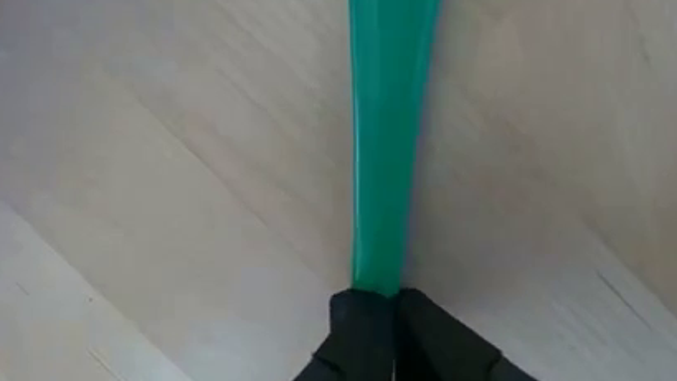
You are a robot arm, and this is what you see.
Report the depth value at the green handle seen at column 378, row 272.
around 0.089 m
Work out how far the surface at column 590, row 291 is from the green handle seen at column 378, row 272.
around 0.034 m
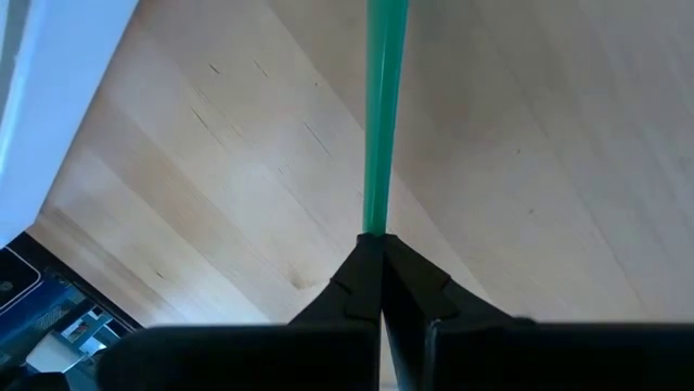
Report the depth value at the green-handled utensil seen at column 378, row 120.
around 0.094 m
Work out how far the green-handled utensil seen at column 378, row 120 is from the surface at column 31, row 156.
around 0.155 m
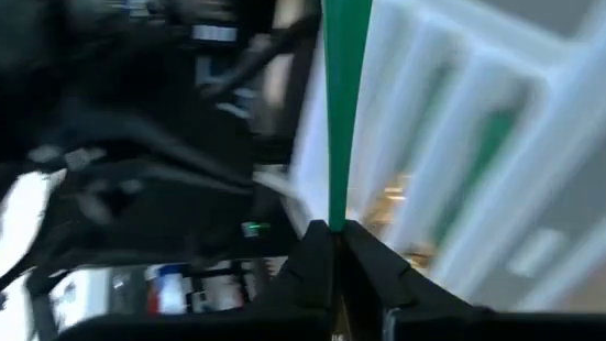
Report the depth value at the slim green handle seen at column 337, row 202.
around 0.093 m
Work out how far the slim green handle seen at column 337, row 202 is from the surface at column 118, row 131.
around 0.113 m
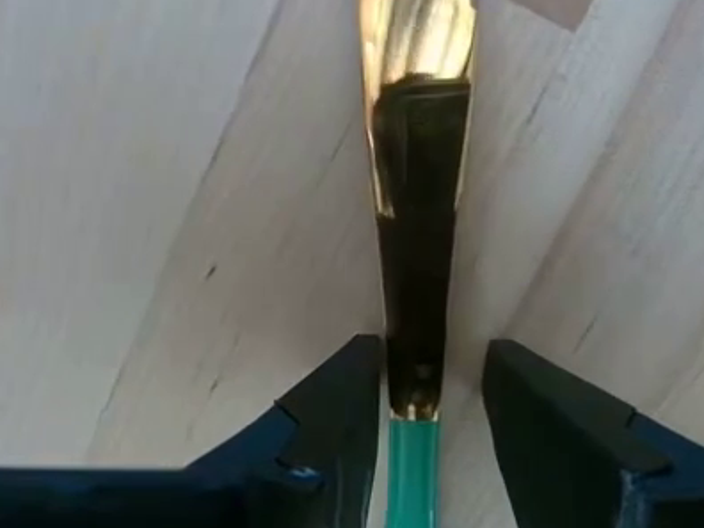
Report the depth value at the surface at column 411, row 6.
around 0.077 m
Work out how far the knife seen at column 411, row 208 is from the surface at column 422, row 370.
around 0.025 m
